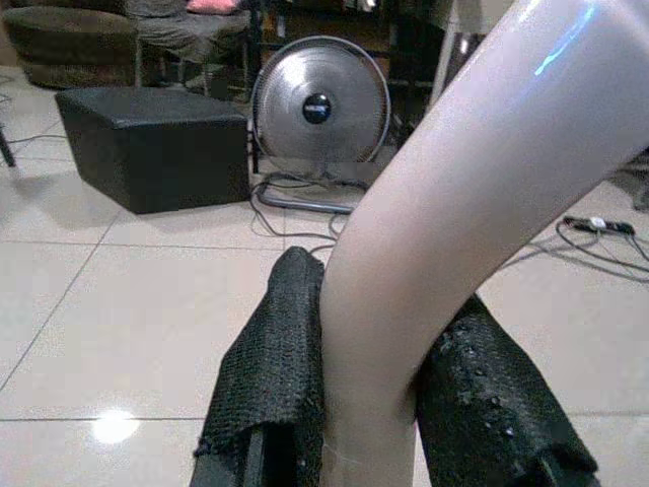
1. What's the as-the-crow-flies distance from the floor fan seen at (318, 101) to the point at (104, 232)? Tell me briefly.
My estimate is 27.3 inches.
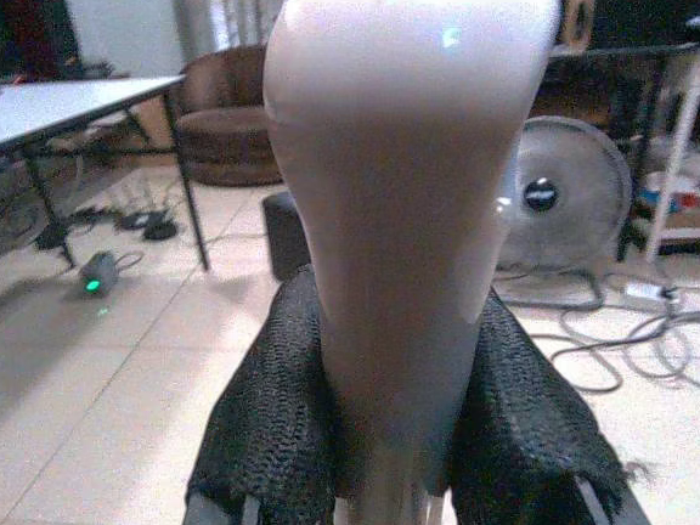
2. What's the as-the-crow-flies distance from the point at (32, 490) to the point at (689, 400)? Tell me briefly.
My estimate is 52.0 inches.
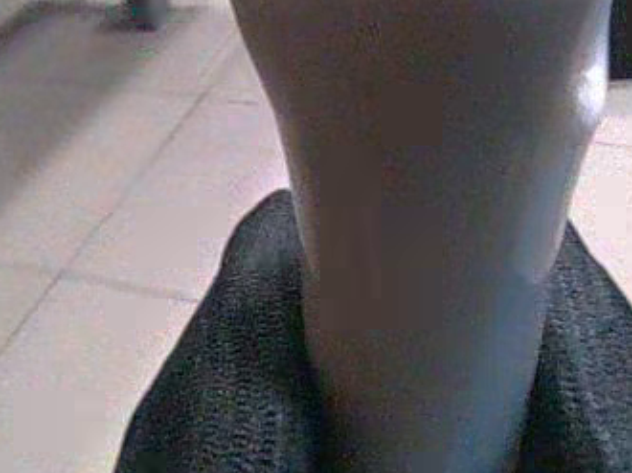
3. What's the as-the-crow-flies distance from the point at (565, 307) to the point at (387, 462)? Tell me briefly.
My estimate is 0.8 inches.
